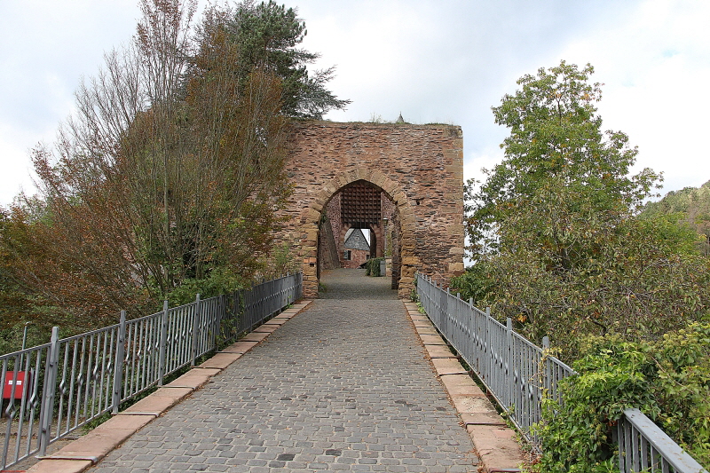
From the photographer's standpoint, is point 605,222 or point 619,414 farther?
point 605,222

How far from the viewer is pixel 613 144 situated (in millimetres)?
14836

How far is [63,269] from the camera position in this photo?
26.6ft

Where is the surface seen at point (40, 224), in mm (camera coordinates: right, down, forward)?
(-5773, -212, 8969)

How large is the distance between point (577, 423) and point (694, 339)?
30.2 inches

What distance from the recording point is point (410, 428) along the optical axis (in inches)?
167

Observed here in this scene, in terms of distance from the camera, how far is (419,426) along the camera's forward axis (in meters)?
4.29

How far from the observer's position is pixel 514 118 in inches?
611

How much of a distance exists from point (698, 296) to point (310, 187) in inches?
501

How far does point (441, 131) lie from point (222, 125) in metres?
9.31

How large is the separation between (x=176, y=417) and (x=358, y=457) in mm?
1892

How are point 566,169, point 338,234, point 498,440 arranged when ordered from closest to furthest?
point 498,440
point 566,169
point 338,234

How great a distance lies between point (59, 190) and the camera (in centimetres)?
777

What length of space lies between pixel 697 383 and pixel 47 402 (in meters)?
4.16

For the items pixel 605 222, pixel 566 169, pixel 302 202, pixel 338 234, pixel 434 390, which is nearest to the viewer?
pixel 434 390

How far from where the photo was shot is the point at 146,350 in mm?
5285

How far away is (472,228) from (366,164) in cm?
412

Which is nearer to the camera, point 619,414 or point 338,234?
point 619,414

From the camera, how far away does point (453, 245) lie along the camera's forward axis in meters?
16.2

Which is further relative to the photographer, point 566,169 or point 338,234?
point 338,234

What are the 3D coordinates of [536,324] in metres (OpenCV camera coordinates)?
(2.00, 0.97, 5.39)

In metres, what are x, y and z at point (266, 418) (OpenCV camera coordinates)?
(-0.80, 1.65, 4.43)

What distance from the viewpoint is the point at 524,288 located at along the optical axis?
5.60m
